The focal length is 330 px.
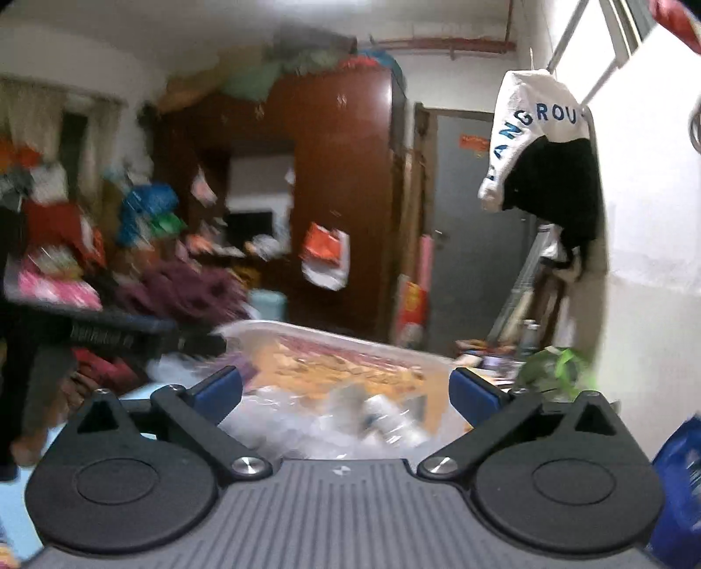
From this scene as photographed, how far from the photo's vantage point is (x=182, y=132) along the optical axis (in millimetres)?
2812

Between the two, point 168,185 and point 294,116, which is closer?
point 294,116

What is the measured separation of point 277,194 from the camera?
3048mm

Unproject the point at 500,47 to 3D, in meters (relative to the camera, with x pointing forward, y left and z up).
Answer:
(2.087, -1.376, 2.213)

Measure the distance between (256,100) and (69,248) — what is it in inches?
87.69

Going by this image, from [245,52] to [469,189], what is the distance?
254.0cm

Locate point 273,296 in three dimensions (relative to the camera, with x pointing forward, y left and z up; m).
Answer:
(2.522, 0.580, -0.036)

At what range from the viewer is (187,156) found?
282.7 centimetres

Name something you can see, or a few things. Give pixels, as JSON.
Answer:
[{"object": "clear plastic bag", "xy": [280, 419]}, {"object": "small bottle", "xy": [386, 419]}, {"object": "light blue table", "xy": [13, 517]}]

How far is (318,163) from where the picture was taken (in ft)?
7.860

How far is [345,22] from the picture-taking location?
237.0 centimetres

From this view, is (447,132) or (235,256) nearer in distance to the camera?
(447,132)

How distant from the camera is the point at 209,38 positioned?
2.498m

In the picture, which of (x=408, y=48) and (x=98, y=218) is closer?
(x=408, y=48)

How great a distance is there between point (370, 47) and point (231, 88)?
1.370m

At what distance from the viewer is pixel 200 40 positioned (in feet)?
8.204

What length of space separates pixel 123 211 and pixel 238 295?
2470 millimetres

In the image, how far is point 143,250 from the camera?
2569 millimetres
